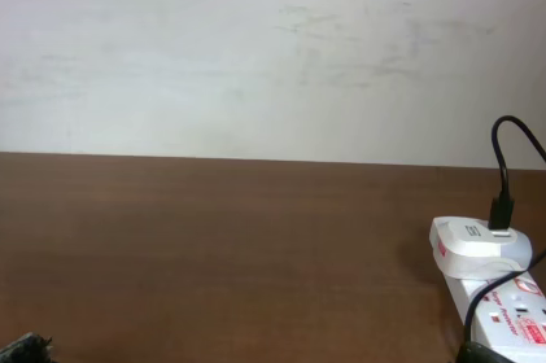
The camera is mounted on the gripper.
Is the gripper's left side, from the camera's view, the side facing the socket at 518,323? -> no
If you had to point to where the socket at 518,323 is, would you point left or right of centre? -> right
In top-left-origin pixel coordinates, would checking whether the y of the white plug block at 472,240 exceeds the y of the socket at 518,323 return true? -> no
